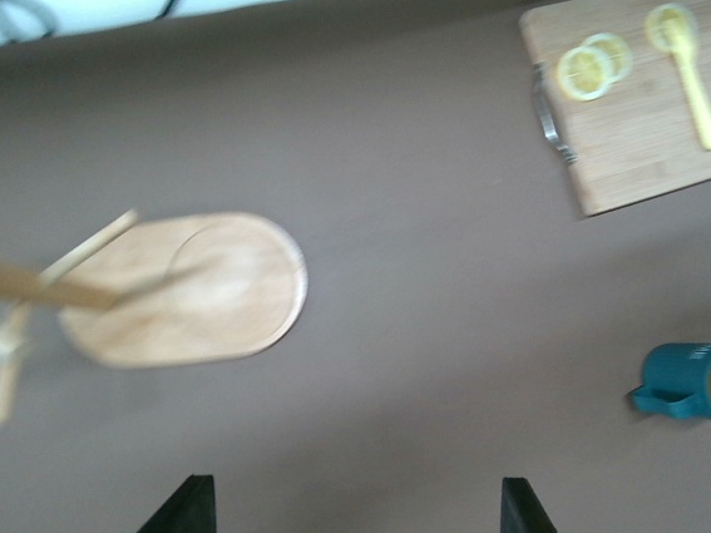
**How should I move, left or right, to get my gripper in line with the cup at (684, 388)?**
I'm going with right.

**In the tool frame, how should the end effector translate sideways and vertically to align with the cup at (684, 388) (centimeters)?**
It's 30.1 centimeters right and 5.1 centimeters down in the gripper's frame.

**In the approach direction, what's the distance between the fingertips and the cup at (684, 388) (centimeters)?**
That'd be 31.3 centimeters.

